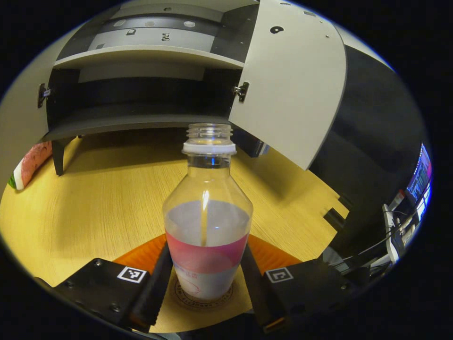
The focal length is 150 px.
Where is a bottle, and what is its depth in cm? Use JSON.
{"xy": [208, 207], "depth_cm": 8.4}
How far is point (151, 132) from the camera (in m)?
0.48
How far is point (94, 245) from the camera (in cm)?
15.5
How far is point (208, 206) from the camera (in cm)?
8.4
